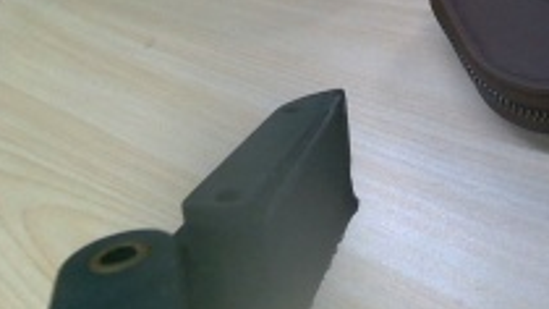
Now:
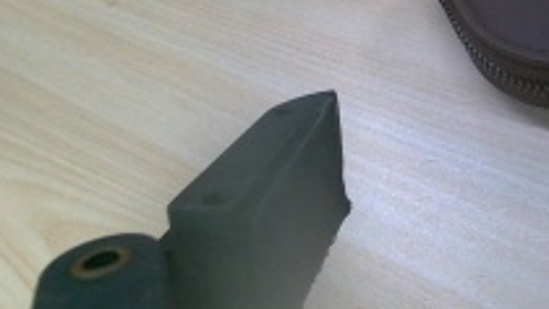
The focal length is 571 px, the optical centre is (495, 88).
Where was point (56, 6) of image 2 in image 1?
[98, 47]
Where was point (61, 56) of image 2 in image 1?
[102, 92]
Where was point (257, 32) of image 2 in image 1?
[281, 68]
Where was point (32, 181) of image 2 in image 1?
[74, 207]
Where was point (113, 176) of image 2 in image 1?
[148, 201]
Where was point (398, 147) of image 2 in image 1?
[410, 171]
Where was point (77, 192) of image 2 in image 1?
[114, 216]
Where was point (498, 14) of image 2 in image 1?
[500, 47]
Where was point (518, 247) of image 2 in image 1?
[520, 260]
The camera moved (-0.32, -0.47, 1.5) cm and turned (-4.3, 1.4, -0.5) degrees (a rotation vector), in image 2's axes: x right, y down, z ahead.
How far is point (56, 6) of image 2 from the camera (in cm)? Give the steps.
In image 1: (98, 47)
Lens distortion: too large to triangulate
Depth by eye ≈ 24.0 cm
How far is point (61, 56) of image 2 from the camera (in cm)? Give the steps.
In image 1: (102, 92)
Lens distortion: small
Corrected for the turn = (102, 92) rotated by (4.3, -1.4, 0.5) degrees = (80, 45)
Parallax in x = 80 - 61 = 19 px
Pixels from centre = 80 - 495 = -415 px
Depth = (focal length × move right - pixels from centre × move ahead) / parallax = (571 × (-0.32) - (-415) × 1.5) / 19 = (-182.72 - (-622.5)) / 19 = 439.78 / 19 = 23.1 cm
